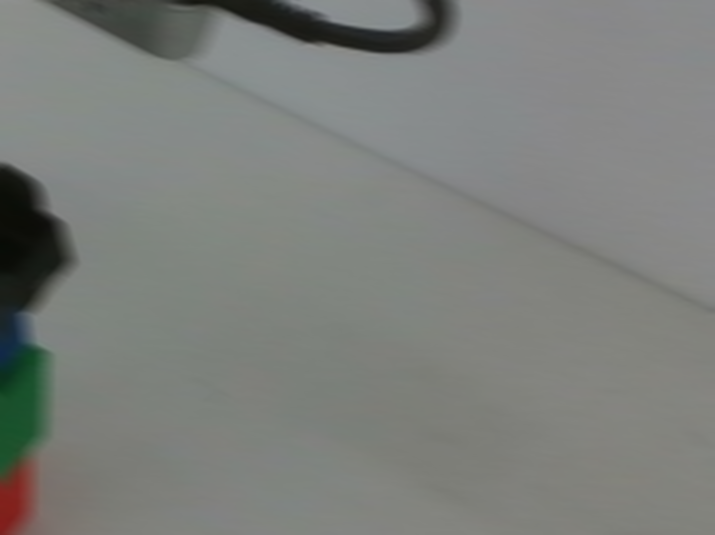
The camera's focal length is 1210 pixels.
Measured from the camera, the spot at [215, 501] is 534 mm away.
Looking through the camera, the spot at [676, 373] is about 657 mm away.
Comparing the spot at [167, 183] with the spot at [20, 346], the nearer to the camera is the spot at [20, 346].
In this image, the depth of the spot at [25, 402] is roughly 431 mm.
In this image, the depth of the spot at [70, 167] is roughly 671 mm.
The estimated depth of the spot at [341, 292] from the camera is 647 mm.
